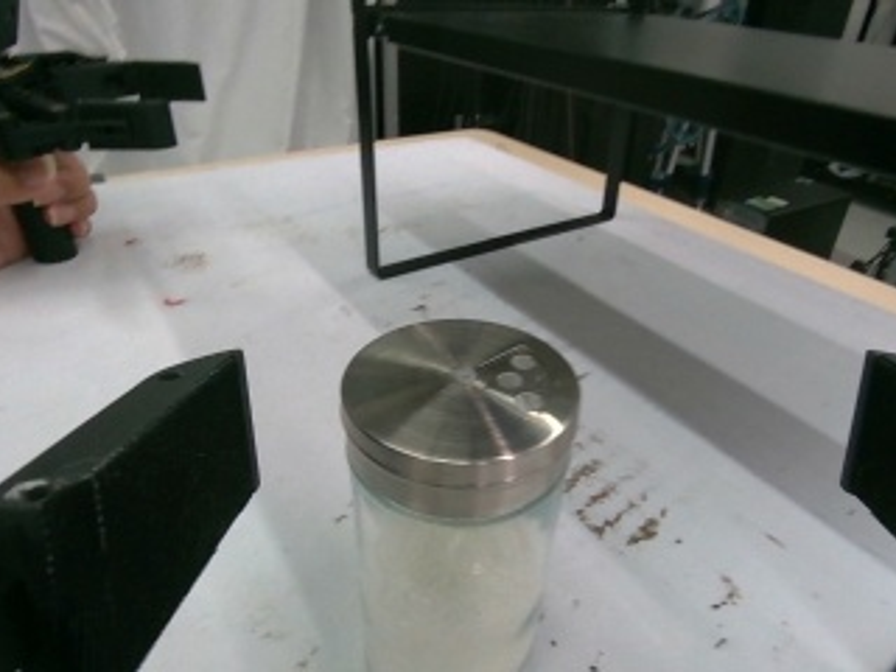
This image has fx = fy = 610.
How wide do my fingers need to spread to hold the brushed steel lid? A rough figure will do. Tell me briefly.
About 0.04 m, judging by the image.
